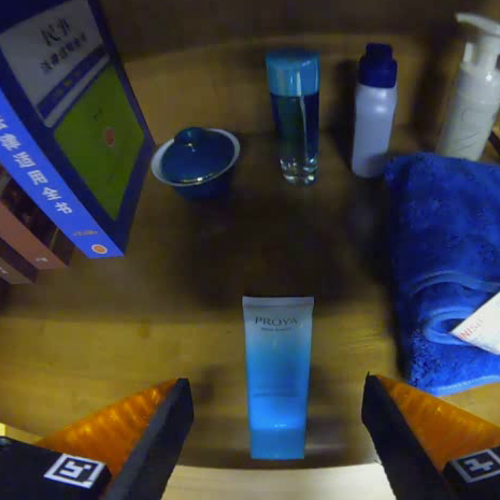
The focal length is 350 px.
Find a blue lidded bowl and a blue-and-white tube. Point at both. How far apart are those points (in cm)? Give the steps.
Blue lidded bowl: at (196, 158), depth: about 28.5 cm
Blue-and-white tube: at (277, 379), depth: about 21.7 cm
Offset in the image plane: about 19.8 cm
Depth offset = 28.5 - 21.7 = 6.8 cm
Total distance = sqrt(offset in the image plane^2 + depth offset^2) = sqrt(19.8^2 + 6.8^2) = 20.9 cm
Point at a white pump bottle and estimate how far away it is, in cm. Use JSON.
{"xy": [475, 89], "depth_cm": 21.2}
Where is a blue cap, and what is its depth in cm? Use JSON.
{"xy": [377, 68], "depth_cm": 21.5}
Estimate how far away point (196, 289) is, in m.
0.266
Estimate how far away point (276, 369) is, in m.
0.221
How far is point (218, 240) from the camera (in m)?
0.291
